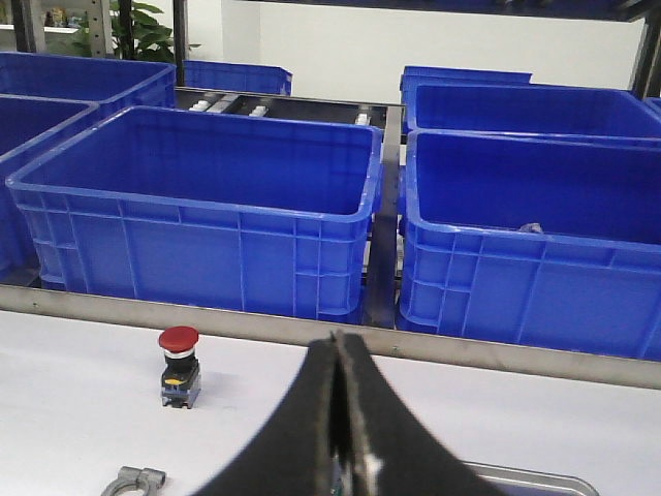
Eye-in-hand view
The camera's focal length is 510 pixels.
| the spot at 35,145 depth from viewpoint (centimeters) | 70 |
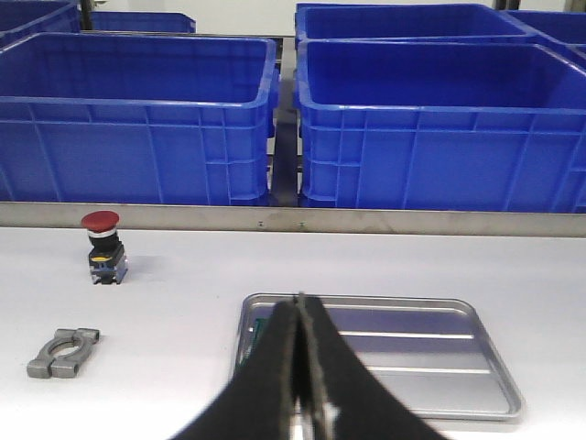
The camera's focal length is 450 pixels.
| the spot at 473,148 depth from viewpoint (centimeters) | 57 |
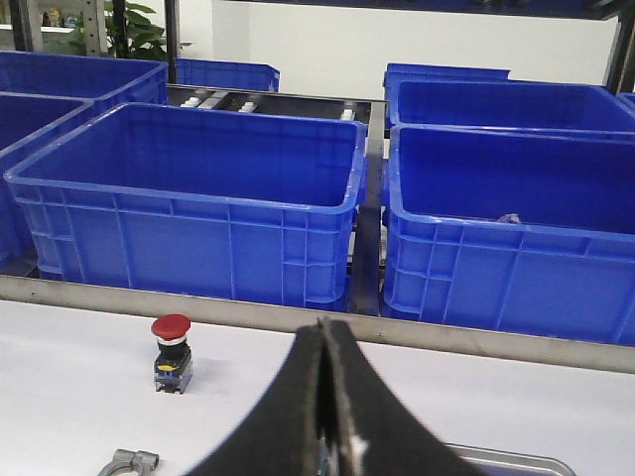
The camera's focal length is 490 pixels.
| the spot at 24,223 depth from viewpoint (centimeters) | 70 |
